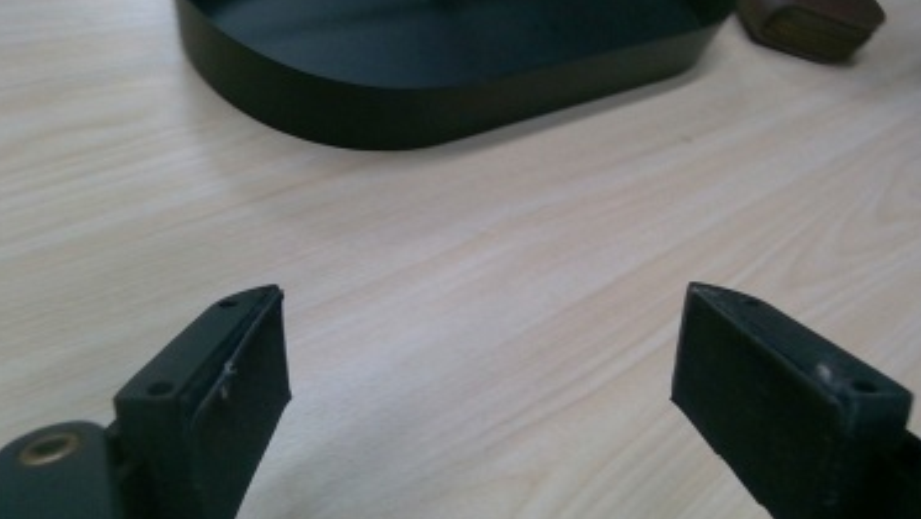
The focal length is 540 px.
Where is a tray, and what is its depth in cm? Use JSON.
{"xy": [366, 65], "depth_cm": 22.9}
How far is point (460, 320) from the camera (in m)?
0.171
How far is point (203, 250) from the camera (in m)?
0.165
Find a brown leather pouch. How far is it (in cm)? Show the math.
Position in the image: (816, 21)
Opposite edges: (744, 23), (880, 23)
Apparent span = 880 - 744 = 136 px
True span ≈ 7.4 cm
Distance = focal length · true span / apparent span = 540 · 7.4 / 136 = 29.4 cm
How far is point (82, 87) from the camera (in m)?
0.187
